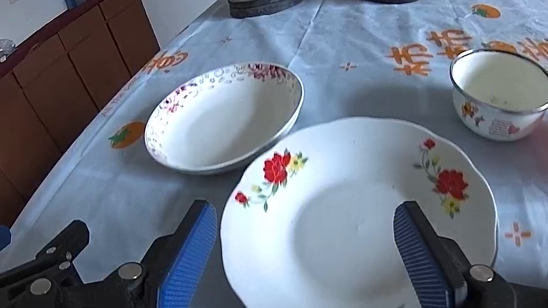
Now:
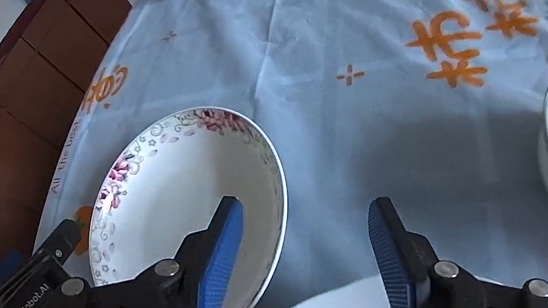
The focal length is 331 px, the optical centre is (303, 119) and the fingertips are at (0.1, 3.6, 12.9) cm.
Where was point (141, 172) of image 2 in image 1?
[198, 96]
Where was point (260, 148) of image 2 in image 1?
[289, 83]
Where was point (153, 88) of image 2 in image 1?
[210, 64]
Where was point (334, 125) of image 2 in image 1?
[333, 86]
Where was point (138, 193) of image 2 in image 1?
[192, 108]
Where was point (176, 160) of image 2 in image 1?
[226, 94]
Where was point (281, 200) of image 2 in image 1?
[296, 105]
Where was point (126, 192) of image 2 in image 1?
[183, 106]
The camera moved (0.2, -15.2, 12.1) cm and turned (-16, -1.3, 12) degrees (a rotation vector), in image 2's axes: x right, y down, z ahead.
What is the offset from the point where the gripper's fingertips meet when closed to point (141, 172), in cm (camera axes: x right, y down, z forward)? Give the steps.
Same point in image 1: (198, 96)
Lens distortion: large, but it has little effect on this depth
Without the rotation = (198, 96) rotated by (16, 1.3, -12) degrees = (189, 23)
Disparity in y = 23 - 172 = -149 px
Pixels from centre = 23 - 119 = -96 px
Depth = (focal length * move down - pixels from centre * move ahead) / disparity = (331 * (-15.2) - (-96) * 12.1) / (-149) = (-5031.2 - (-1161.6)) / (-149) = -3869.6 / (-149) = 26.0 cm
Right of the camera: about -14.1 cm
Down from the camera: about 4.6 cm
Offset = (right, down, depth) - fingertips = (-14.1, 4.6, 26.0) - (0.1, 3.6, 12.9) = (-14.2, 1.0, 13.1) cm
Between the fingers? no
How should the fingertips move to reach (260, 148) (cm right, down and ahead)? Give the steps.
Same point in image 1: (289, 83)
Lens distortion: small
Without the rotation = (289, 83) rotated by (16, 1.3, -12) degrees = (278, -12)
Disparity in y = -12 - 148 = -160 px
Pixels from centre = -12 - 119 = -131 px
Depth = (focal length * move down - pixels from centre * move ahead) / disparity = (331 * (-15.2) - (-131) * 12.1) / (-160) = (-5031.2 - (-1585.1)) / (-160) = -3446.1 / (-160) = 21.5 cm
Right of the camera = (x - centre x) * depth / focal length = (260 - 303) * 21.5 / 331 = -2.8 cm
Down from the camera = (y - centre y) * depth / focal length = (148 - 119) * 21.5 / 331 = 1.9 cm
Offset = (right, down, depth) - fingertips = (-2.8, 1.9, 21.5) - (0.1, 3.6, 12.9) = (-2.9, -1.7, 8.6) cm
Between the fingers? no
